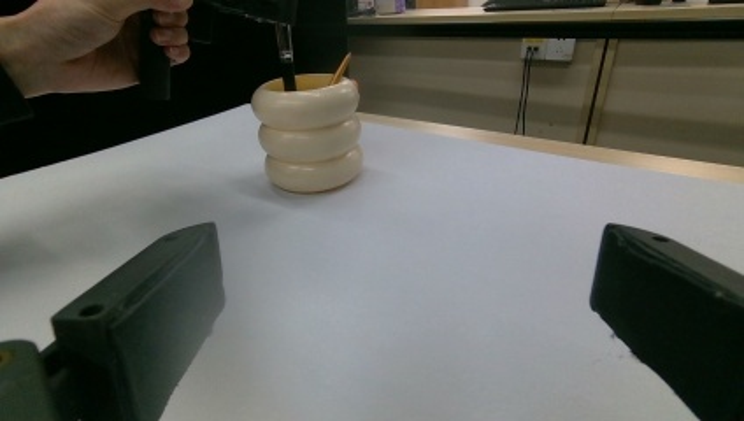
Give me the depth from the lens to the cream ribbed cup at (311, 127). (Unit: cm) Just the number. 34.0
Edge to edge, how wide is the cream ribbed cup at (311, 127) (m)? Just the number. 0.097
